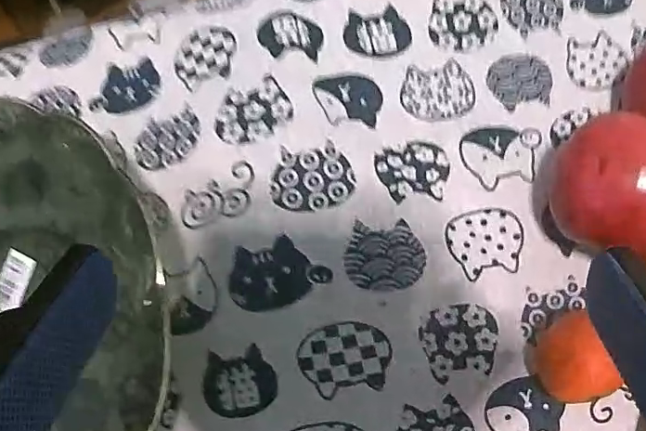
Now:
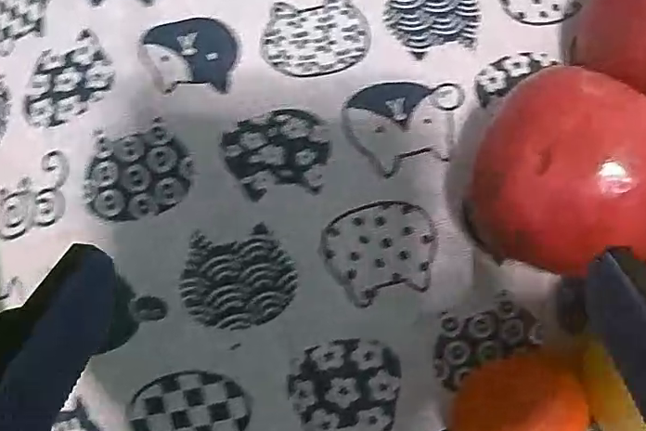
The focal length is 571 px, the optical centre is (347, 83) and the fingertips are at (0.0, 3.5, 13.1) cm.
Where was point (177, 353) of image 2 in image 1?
[339, 308]
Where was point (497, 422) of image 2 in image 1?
[567, 372]
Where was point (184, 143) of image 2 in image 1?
[348, 159]
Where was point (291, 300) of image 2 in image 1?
[422, 273]
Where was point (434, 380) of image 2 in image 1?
[522, 337]
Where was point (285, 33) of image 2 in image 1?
[415, 89]
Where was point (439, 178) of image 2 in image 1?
[525, 193]
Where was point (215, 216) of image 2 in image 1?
[370, 212]
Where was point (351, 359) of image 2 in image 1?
[463, 319]
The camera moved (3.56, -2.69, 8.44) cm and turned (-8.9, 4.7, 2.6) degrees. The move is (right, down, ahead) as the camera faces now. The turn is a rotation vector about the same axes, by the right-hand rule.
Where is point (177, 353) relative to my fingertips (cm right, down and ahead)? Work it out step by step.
Match in image 1: (339, 308)
Lens distortion: too large to triangulate
Depth: about 16.8 cm
Right of the camera: about -5.6 cm
Down from the camera: about 8.9 cm
Offset = (right, down, depth) - fingertips = (-5.6, 8.9, 16.8) - (0.0, 3.5, 13.1) = (-5.6, 5.4, 3.7) cm
Between the fingers? no
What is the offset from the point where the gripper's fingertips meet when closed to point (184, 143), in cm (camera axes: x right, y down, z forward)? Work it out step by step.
Match in image 1: (348, 159)
Lens distortion: small
Corrected for the turn = (348, 159) rotated by (8.9, -4.7, -2.6) degrees = (303, 71)
Parallax in x = 303 - 184 = 119 px
Pixels from centre = 303 - 347 = -44 px
Depth = (focal length * move right - pixels from centre * move ahead) / parallax = (571 * 3.56 - (-44) * 8.44) / 119 = (2032.76 - (-371.36)) / 119 = 2404.12 / 119 = 20.2 cm
Right of the camera: about -6.0 cm
Down from the camera: about 2.2 cm
Offset = (right, down, depth) - fingertips = (-6.0, 2.2, 20.2) - (0.0, 3.5, 13.1) = (-6.0, -1.3, 7.1) cm
Between the fingers? no
